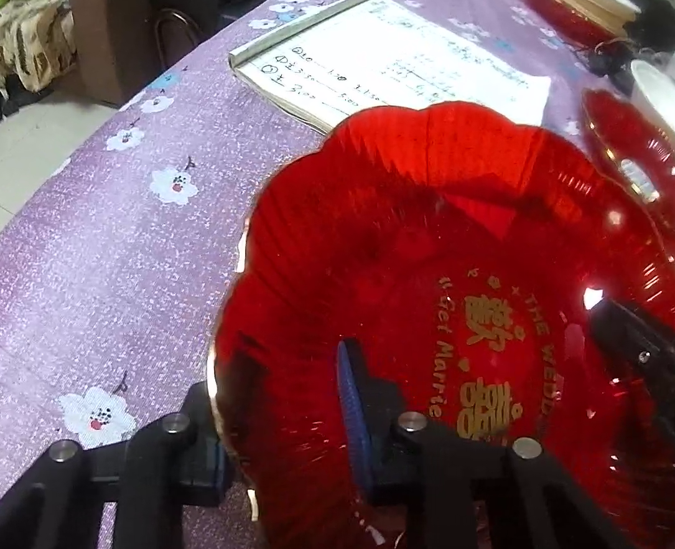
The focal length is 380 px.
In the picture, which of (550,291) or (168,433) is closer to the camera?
(168,433)

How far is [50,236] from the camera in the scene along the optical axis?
123 millimetres

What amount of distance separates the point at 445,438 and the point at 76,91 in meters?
1.677

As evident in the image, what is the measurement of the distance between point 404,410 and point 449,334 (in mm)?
57

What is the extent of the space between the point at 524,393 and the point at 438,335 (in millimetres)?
43

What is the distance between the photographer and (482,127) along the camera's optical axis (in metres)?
0.153

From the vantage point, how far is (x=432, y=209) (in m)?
0.158

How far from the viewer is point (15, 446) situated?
0.082 m

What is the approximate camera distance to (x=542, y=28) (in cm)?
37.7

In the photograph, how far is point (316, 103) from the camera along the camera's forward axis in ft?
0.627

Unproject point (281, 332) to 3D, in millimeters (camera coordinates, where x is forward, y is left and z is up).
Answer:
(112, 16, -17)

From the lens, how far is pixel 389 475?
0.070 m

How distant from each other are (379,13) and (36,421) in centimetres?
34.1

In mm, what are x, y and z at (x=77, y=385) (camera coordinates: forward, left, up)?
(100, 83, -38)

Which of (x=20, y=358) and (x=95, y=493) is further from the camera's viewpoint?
(x=20, y=358)

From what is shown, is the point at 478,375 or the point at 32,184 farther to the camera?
the point at 32,184

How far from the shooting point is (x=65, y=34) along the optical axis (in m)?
0.869
